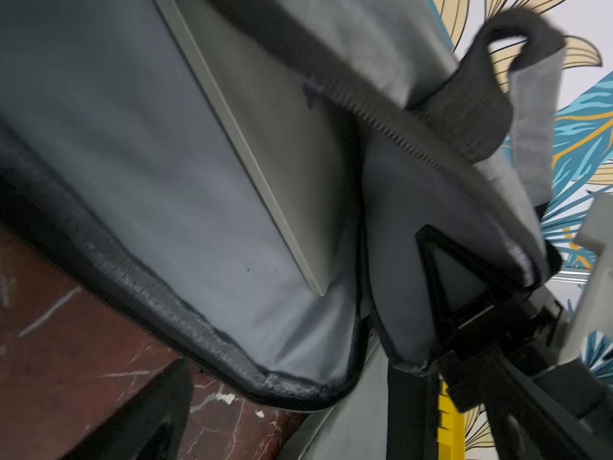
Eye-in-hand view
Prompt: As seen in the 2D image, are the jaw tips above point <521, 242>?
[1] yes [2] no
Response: [2]

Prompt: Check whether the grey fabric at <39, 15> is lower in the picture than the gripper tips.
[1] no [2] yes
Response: [1]

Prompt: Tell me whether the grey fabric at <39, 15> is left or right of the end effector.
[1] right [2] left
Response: [2]

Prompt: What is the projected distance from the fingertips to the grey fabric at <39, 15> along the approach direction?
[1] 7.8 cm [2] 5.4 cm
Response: [2]

